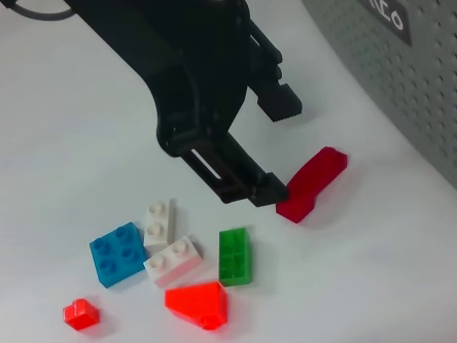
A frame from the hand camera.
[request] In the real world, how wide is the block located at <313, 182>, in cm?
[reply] 1.8 cm
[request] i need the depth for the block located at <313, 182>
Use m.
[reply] 0.351 m
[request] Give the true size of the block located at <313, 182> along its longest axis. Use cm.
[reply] 4.9 cm
